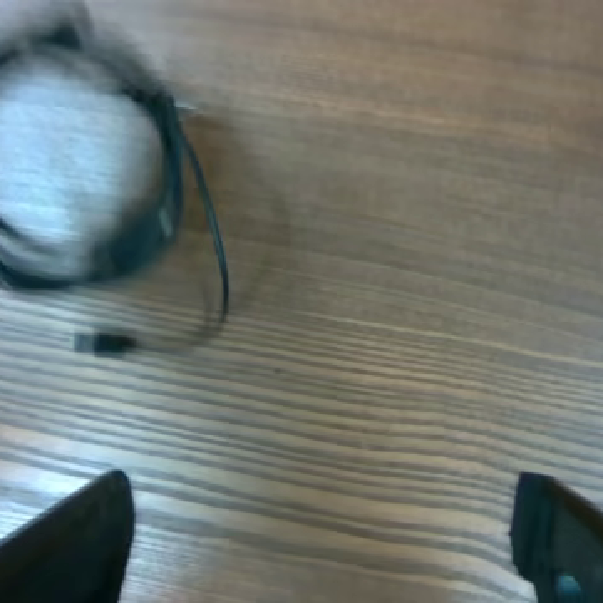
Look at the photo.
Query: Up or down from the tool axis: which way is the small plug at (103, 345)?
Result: down
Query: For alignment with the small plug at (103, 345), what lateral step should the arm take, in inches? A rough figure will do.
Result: 6 inches to the left
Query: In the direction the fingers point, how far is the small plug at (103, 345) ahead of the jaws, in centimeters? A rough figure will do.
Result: 22 centimeters
